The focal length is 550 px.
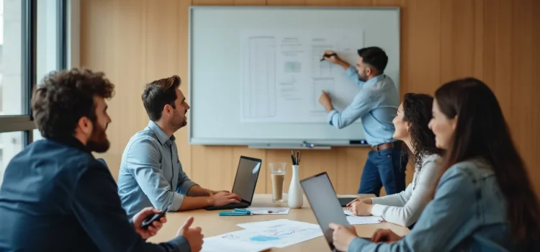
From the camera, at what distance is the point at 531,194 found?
4.73 ft

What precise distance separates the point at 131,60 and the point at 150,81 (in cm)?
22

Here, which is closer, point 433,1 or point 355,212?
point 355,212

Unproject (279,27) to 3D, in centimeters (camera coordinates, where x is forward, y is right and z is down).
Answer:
(413, 7, -74)

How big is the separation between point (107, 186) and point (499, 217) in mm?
1008

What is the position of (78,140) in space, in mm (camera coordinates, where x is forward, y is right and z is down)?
(1480, -520, 38)

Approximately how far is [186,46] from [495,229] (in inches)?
126

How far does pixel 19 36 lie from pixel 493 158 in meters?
3.20

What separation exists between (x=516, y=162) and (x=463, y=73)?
2.84 meters

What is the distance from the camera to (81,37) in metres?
4.25

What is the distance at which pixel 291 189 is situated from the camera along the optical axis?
254 cm

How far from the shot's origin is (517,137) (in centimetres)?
420

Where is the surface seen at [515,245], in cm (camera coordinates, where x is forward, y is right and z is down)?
(141, 63, 31)

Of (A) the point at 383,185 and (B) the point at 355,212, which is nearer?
(B) the point at 355,212

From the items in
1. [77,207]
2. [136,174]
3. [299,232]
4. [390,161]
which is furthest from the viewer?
[390,161]

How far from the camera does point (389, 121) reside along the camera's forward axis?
3.79m

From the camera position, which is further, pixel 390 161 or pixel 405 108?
pixel 390 161

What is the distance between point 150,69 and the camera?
4.23 metres

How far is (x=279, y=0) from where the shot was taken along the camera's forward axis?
4.14 m

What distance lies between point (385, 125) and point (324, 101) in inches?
21.2

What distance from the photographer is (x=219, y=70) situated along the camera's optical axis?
4.17 metres

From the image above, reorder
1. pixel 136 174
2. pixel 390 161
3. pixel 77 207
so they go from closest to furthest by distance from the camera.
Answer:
pixel 77 207 < pixel 136 174 < pixel 390 161

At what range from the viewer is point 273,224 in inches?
85.0
